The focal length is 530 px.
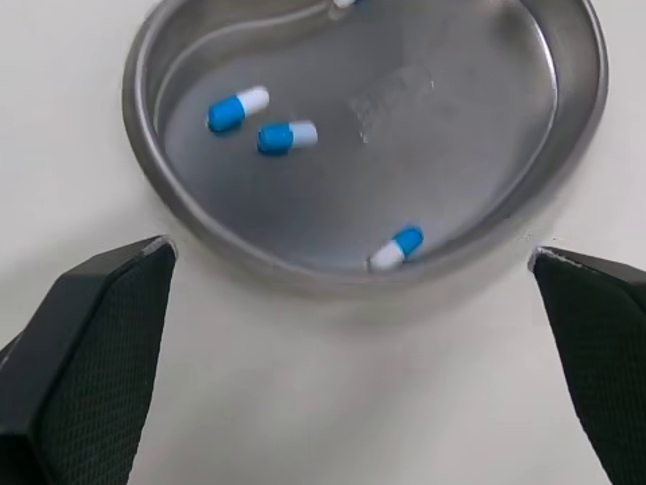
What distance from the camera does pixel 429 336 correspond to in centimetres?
16.4

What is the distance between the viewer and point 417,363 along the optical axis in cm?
16.0

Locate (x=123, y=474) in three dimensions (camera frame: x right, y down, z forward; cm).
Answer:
(-2.8, 3.2, 7.4)

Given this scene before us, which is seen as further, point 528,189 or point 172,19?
point 528,189

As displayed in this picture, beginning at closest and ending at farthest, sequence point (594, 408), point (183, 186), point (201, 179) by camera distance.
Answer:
point (594, 408) → point (183, 186) → point (201, 179)

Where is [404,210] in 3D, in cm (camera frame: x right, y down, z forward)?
(2.7, -1.0, 17.6)

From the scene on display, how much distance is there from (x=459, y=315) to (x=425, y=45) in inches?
3.99

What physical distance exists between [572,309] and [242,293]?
91 millimetres

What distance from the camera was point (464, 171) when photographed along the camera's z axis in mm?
187

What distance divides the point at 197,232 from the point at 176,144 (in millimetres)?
41

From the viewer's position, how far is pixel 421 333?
164mm

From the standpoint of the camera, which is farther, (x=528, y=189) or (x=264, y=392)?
(x=528, y=189)

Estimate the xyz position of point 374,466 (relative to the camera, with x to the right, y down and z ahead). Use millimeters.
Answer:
(14, 61, 146)

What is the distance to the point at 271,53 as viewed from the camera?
0.178m

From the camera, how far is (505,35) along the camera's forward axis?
0.206 m

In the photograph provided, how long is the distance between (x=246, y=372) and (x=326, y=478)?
1.37 inches

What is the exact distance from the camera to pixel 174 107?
0.163 metres

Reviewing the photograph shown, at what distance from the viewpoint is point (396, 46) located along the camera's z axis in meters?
0.192

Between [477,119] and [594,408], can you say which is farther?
[477,119]

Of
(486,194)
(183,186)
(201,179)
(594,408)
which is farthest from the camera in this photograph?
(486,194)

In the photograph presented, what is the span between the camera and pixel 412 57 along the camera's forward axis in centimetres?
19.3

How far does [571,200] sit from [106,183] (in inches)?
6.44
